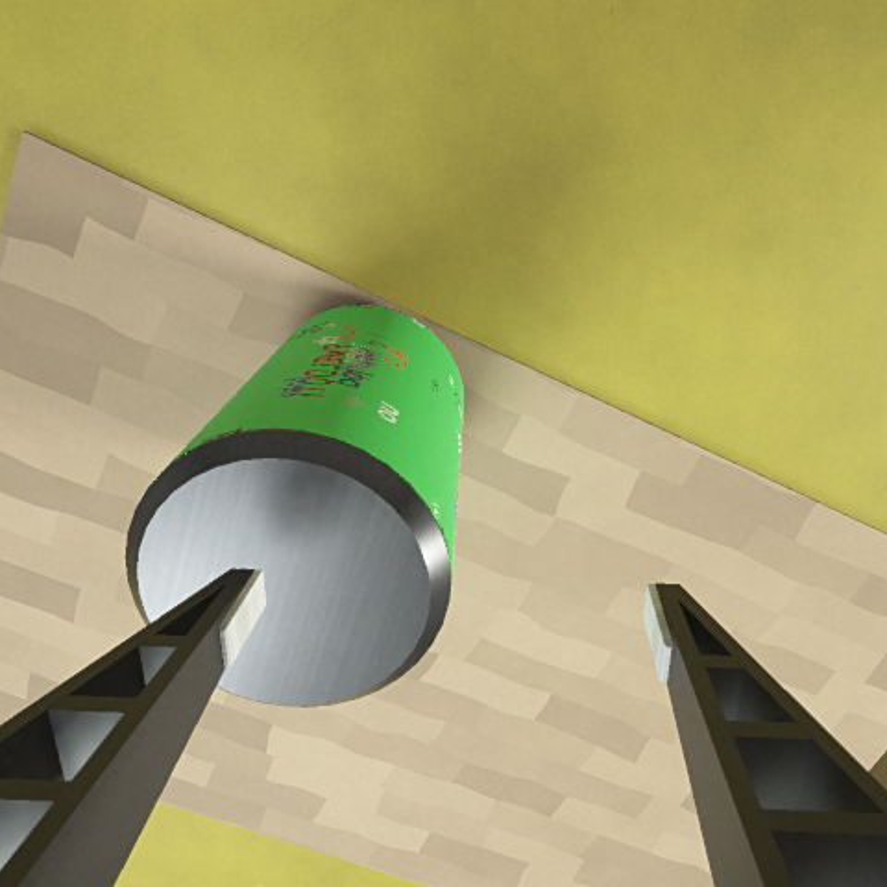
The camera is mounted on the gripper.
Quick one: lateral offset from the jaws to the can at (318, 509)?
It comes to 27mm to the left.
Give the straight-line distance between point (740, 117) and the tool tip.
I estimate 182mm.
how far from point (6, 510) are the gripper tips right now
I estimate 223mm.
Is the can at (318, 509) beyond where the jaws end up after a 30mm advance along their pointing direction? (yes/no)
No
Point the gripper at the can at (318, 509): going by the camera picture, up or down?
It's up.
